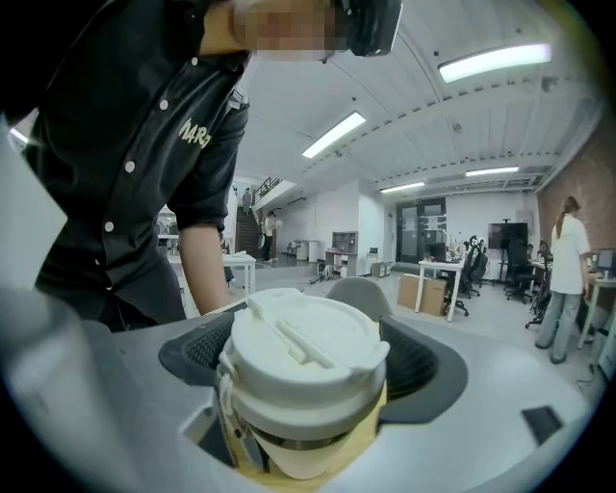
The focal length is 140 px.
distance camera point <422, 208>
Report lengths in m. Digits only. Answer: 4.33
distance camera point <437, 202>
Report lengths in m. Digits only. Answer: 3.86
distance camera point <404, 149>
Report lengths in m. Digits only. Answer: 2.32
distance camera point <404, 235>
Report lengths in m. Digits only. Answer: 4.92
